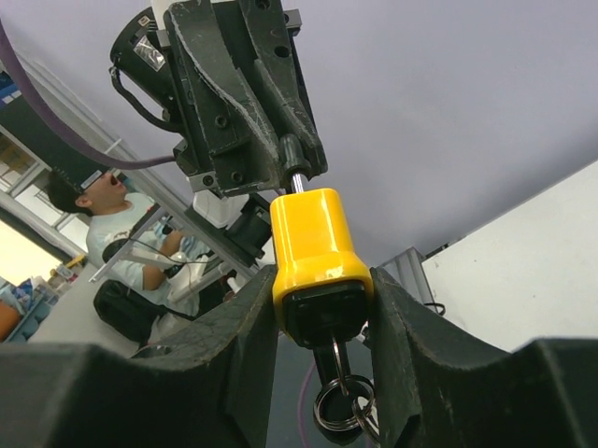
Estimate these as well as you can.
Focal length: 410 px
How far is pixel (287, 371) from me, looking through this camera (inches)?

~33.5 inches.

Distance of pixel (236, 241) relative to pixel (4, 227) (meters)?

~2.543 meters.

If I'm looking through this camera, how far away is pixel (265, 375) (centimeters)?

~11.2 centimeters.

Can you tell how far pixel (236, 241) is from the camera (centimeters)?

~59.3 centimeters.

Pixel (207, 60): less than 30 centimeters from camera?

Yes.

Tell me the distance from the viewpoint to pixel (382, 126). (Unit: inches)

~27.6 inches.

